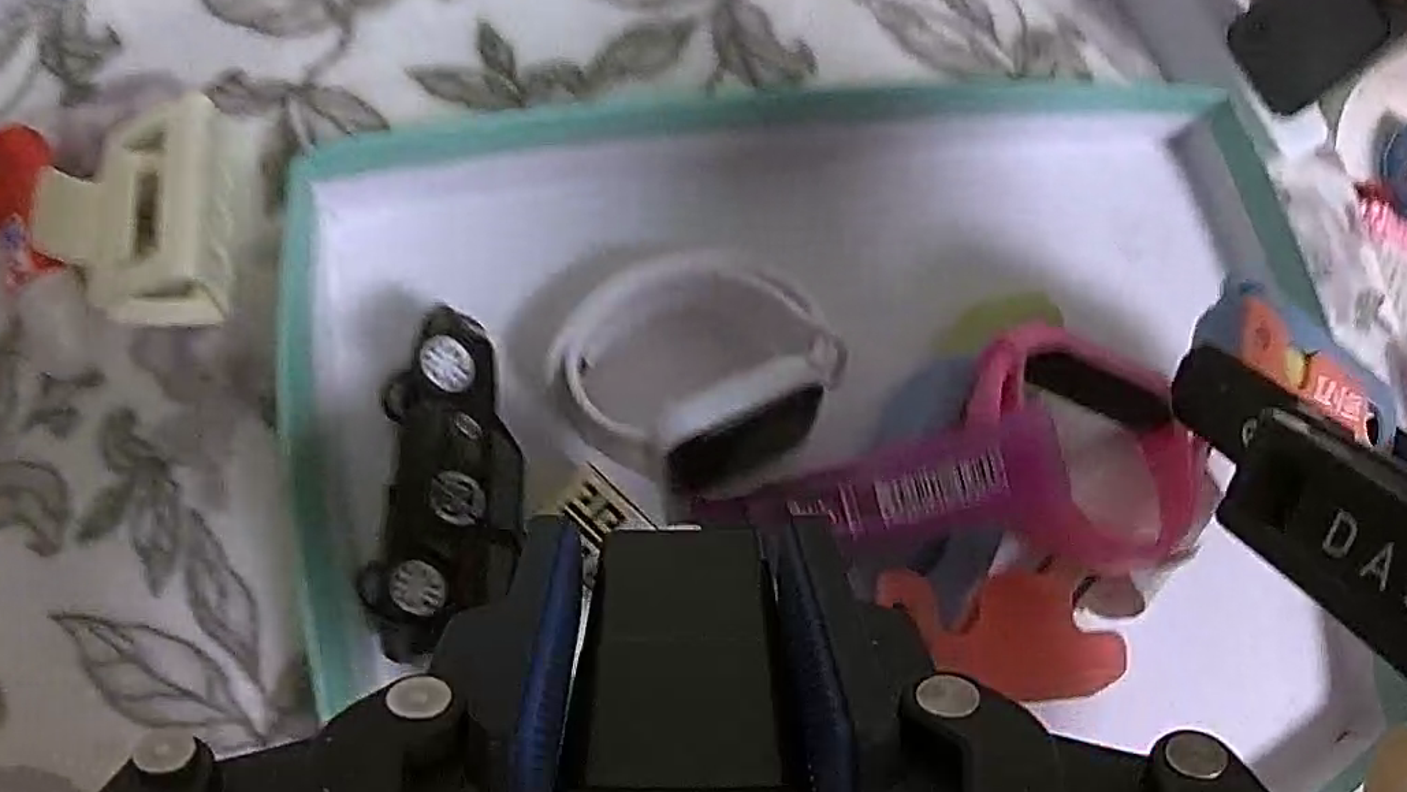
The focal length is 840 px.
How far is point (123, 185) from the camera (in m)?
0.174
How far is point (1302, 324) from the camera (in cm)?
16.0
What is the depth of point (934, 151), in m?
0.236
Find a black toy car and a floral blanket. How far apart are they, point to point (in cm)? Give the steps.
Black toy car: pixel (450, 543), depth ≈ 15.0 cm
Floral blanket: pixel (8, 519), depth ≈ 16.0 cm
Gap in the image plane ≈ 12.7 cm
Depth gap = 16.0 - 15.0 = 1.0 cm
Straight-line distance = √(gap in the image plane² + depth gap²) = √(12.7² + 1.0²) = 12.7 cm
